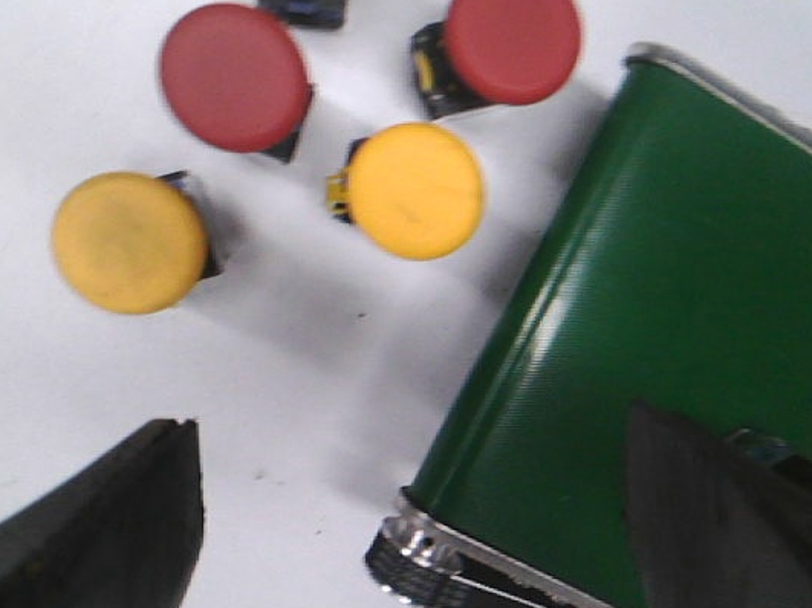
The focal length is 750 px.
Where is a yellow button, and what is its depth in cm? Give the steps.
Pixel: (127, 237)
Edges: (129, 173), (129, 312)
Span in the image = 312 - 173 = 139 px
Actual span ≈ 3.6 cm
Distance = focal length · actual span / span in the image = 750 · 3.6 / 139 = 19.4 cm
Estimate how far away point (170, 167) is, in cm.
26.7
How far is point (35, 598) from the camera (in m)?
0.067
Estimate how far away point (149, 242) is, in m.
0.196
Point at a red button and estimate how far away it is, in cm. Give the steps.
Pixel: (233, 72)
Edges: (174, 113), (292, 42)
Span in the image = √((292 - 174)² + (113 - 42)²) = 138 px
Actual span ≈ 3.5 cm
Distance = focal length · actual span / span in the image = 750 · 3.5 / 138 = 19.0 cm
